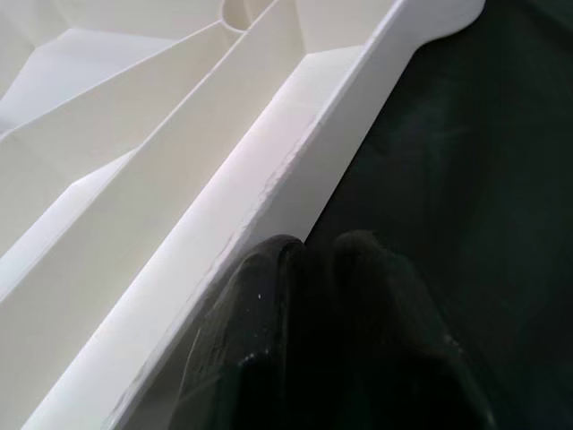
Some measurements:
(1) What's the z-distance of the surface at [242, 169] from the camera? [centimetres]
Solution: 15.3 cm.
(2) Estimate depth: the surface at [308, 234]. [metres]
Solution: 0.118 m.
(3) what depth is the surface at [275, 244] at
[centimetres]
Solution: 8.1 cm.
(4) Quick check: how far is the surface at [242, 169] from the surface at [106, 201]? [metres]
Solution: 0.054 m.
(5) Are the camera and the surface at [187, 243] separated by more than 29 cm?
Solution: No.
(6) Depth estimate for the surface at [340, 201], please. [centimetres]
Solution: 12.5 cm.
